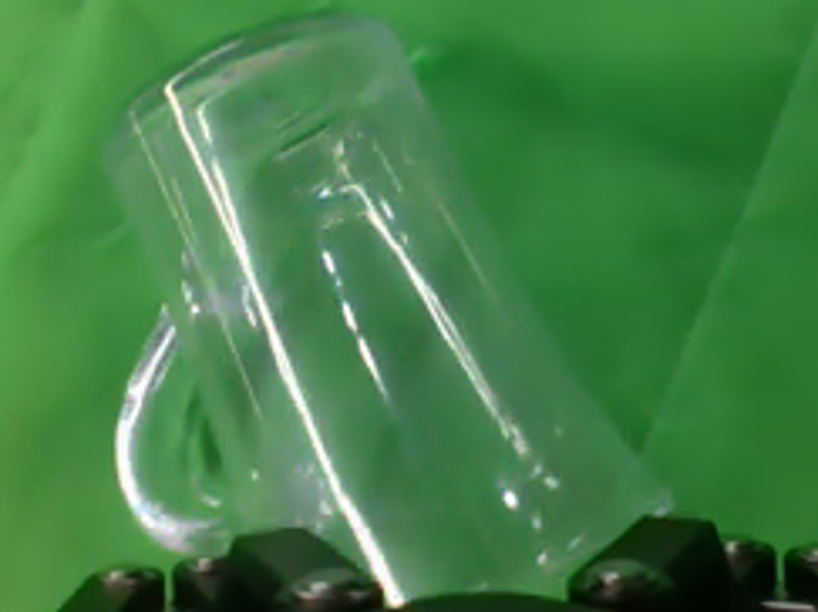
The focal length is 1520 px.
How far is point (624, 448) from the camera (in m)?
0.355
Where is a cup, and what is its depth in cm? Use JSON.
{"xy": [361, 408], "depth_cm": 33.6}
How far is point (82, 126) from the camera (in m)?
0.393
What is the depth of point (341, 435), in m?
0.333
